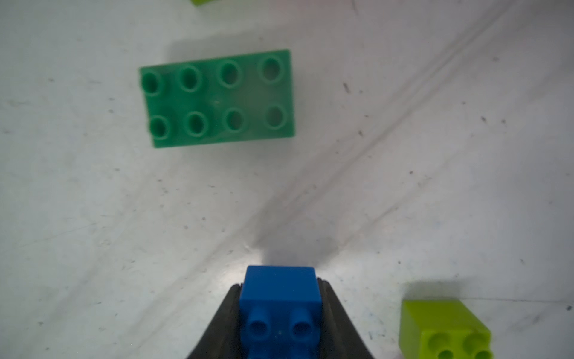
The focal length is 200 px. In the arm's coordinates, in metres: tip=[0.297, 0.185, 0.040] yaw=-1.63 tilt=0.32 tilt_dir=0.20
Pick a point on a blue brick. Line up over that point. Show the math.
Blue brick: at (279, 298)
Spot straight below the gripper: (280, 294)
Error right in the picture: about 0.000 m
Error up in the picture: about 0.010 m
Picture right, in the arm's axes = (cos(yaw), sin(yaw)) = (cos(-1.63), sin(-1.63)) = (-0.059, -0.998)
Picture up, in the arm's axes = (-sin(yaw), cos(yaw)) = (0.998, -0.059)
Move = error right * picture right + error up * picture up = 0.000 * (-0.059, -0.998) + 0.010 * (0.998, -0.059) = (0.010, -0.001) m
Target = tip + move = (0.297, 0.185) + (0.010, -0.001) = (0.307, 0.184) m
Length of the move = sqrt(0.010^2 + (-0.001)^2) = 0.010 m
Lined up before the move (within 0.02 m)? 0.010 < 0.02, so yes
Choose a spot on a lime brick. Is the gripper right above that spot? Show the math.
Lime brick: at (444, 329)
Spot straight below the gripper: (280, 294)
Error right in the picture: about 0.080 m
Error up in the picture: about -0.018 m
Picture right, in the arm's axes = (cos(yaw), sin(yaw)) = (cos(-1.63), sin(-1.63)) = (-0.059, -0.998)
Picture up, in the arm's axes = (-sin(yaw), cos(yaw)) = (0.998, -0.059)
Move = error right * picture right + error up * picture up = 0.080 * (-0.059, -0.998) + (-0.018) * (0.998, -0.059) = (-0.023, -0.079) m
Target = tip + move = (0.297, 0.185) + (-0.023, -0.079) = (0.274, 0.106) m
Length of the move = sqrt((-0.023)^2 + (-0.079)^2) = 0.082 m
Lined up (within 0.02 m)? 0.082 >= 0.02, so no
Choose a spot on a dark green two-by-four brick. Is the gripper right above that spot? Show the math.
Dark green two-by-four brick: at (217, 97)
Spot straight below the gripper: (280, 294)
Error right in the picture: about -0.027 m
Error up in the picture: about 0.083 m
Picture right, in the arm's axes = (cos(yaw), sin(yaw)) = (cos(-1.63), sin(-1.63)) = (-0.059, -0.998)
Picture up, in the arm's axes = (-sin(yaw), cos(yaw)) = (0.998, -0.059)
Move = error right * picture right + error up * picture up = -0.027 * (-0.059, -0.998) + 0.083 * (0.998, -0.059) = (0.084, 0.022) m
Target = tip + move = (0.297, 0.185) + (0.084, 0.022) = (0.381, 0.207) m
Length of the move = sqrt(0.084^2 + 0.022^2) = 0.087 m
Lined up (within 0.02 m)? 0.087 >= 0.02, so no
